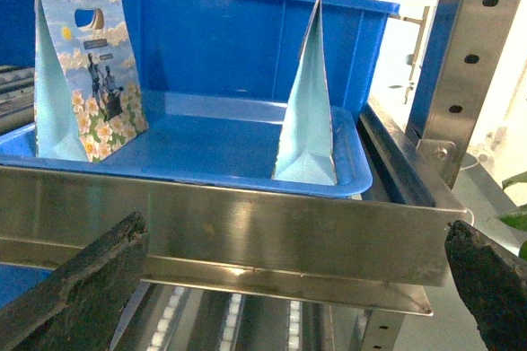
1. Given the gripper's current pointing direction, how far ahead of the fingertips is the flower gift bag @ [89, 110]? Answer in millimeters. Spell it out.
Two hundred twenty-eight millimetres
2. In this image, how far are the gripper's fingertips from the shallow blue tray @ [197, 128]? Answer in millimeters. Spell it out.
Three hundred seventy-five millimetres
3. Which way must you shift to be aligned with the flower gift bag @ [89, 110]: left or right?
Left
